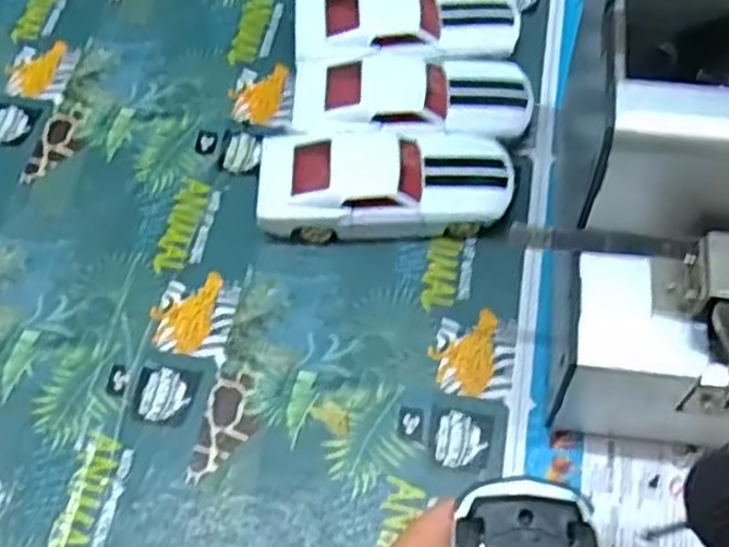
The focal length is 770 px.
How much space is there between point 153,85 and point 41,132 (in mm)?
68

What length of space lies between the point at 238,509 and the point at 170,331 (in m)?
0.097

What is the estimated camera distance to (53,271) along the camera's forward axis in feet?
1.353

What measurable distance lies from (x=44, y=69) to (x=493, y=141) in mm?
276

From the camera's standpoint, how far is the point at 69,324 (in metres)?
0.396

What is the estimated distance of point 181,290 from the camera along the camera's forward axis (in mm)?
401

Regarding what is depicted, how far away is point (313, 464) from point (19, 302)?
0.576 feet

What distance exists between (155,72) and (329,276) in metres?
0.179

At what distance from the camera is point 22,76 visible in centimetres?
47.7

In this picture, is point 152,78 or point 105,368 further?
point 152,78

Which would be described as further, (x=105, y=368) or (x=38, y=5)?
(x=38, y=5)

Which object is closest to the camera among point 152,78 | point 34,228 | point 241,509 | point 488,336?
point 241,509

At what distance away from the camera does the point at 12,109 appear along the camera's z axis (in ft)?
1.533

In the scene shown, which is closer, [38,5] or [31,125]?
[31,125]

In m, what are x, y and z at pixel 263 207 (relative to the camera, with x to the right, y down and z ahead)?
(-0.051, -0.033, 0.392)

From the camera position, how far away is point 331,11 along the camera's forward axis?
446 millimetres

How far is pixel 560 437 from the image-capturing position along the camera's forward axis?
350 millimetres

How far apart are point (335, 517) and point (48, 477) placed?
0.433 ft

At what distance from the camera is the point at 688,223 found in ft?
0.960

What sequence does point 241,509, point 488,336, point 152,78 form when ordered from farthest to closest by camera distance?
point 152,78, point 488,336, point 241,509

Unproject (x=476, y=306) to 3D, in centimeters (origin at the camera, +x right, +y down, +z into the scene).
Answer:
(5.6, 1.7, 38.6)

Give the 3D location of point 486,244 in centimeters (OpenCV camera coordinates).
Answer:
(6.4, -1.5, 40.3)

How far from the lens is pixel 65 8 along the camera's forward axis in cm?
50.7
